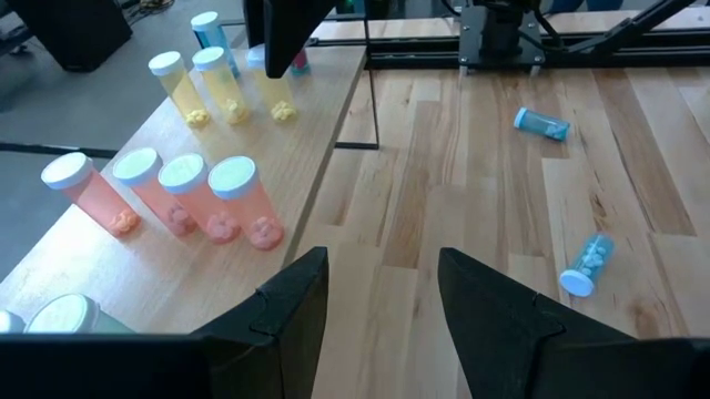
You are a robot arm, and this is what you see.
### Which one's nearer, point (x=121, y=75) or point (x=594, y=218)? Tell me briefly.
Point (x=594, y=218) sits closer.

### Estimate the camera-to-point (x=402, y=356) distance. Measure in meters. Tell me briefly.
It's 0.32 m away.

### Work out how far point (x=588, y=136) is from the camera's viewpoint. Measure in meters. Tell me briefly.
Somewhere near 0.45 m.

